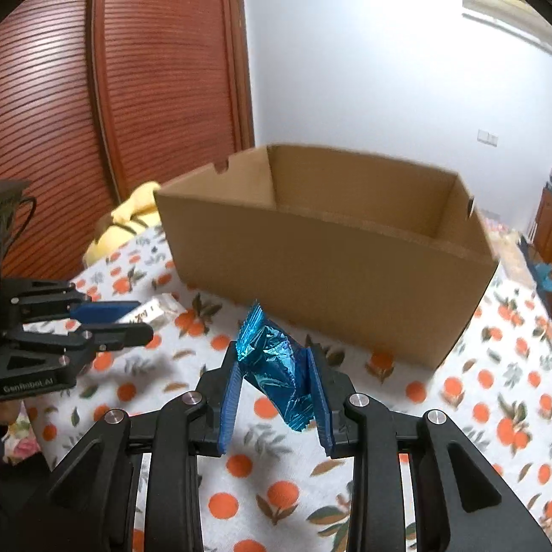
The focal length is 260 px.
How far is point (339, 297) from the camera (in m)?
0.199
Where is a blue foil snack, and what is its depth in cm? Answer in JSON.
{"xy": [272, 361], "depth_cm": 10.4}
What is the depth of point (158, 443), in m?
0.055
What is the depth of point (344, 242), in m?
0.166
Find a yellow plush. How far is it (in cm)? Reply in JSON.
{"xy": [137, 213], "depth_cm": 64.8}
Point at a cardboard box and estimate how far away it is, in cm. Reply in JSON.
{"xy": [371, 252], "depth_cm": 16.0}
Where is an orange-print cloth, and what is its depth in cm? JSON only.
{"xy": [274, 493], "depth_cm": 13.4}
